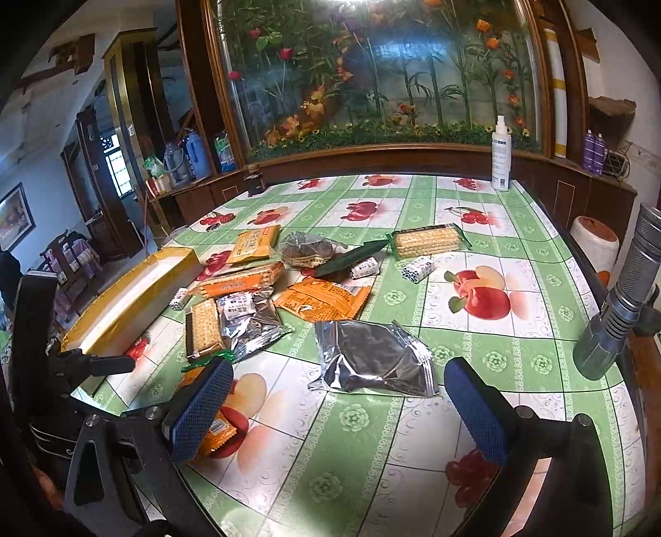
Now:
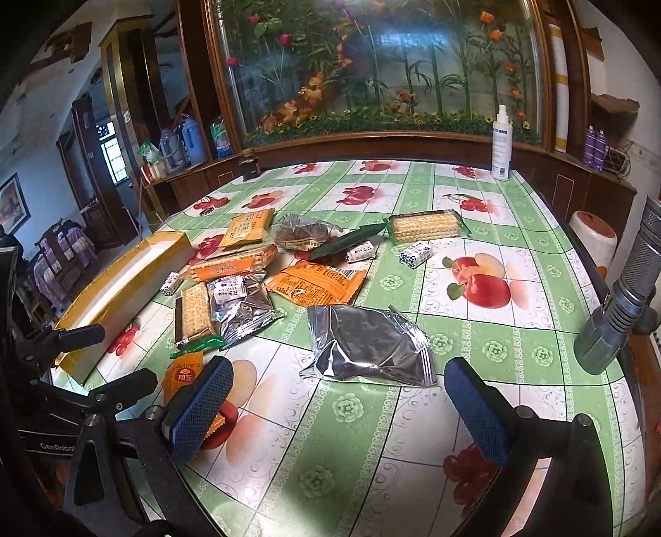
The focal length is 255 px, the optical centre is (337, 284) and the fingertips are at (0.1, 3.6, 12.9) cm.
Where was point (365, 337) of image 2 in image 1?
[370, 350]
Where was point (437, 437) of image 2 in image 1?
[440, 444]
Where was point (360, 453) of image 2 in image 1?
[366, 460]
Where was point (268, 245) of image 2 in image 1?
[275, 263]
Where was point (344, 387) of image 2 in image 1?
[350, 398]
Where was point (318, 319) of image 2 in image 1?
[325, 334]
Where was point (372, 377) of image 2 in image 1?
[377, 389]
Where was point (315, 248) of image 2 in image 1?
[321, 264]
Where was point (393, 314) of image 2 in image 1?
[396, 329]
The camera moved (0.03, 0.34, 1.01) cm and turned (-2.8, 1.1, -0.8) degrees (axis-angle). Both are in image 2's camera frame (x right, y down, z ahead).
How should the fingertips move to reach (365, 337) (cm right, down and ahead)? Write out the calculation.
In image 1: (370, 350)
Lens distortion: small
With the camera's turn undone = (370, 350) rotated by (2.8, -1.1, 0.8) degrees = (364, 337)
Shift in x = 364 - 365 = -1 px, too small to triangulate
Depth by eye: about 18.1 cm
Right of the camera = (x - centre x) * depth / focal length = (365 - 337) * 18.1 / 255 = 2.0 cm
Down from the camera = (y - centre y) * depth / focal length = (337 - 284) * 18.1 / 255 = 3.8 cm
From the fingertips = (right, down, depth) - fingertips = (2.0, 3.8, 18.1) - (0.1, 3.6, 12.9) = (1.9, 0.2, 5.2) cm
Is that point where the fingertips would close? no
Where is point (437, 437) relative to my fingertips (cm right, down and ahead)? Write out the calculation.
In image 1: (440, 444)
Lens distortion: too large to triangulate
Depth by eye: about 13.4 cm
Right of the camera: about 6.5 cm
Down from the camera: about 9.9 cm
From the fingertips = (right, down, depth) - fingertips = (6.5, 9.9, 13.4) - (0.1, 3.6, 12.9) = (6.4, 6.3, 0.5) cm
Is that point where the fingertips would close? no
